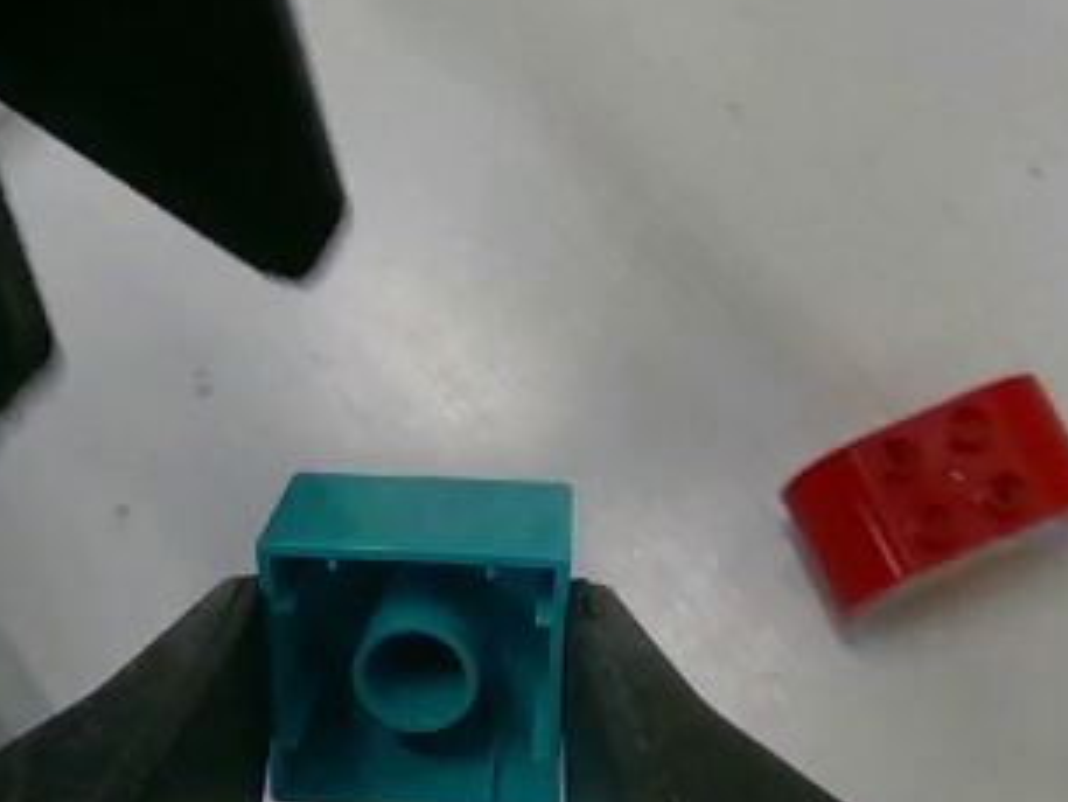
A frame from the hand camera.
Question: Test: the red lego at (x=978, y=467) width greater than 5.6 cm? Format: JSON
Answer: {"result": false}

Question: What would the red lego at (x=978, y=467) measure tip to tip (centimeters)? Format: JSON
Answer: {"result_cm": 5.9}

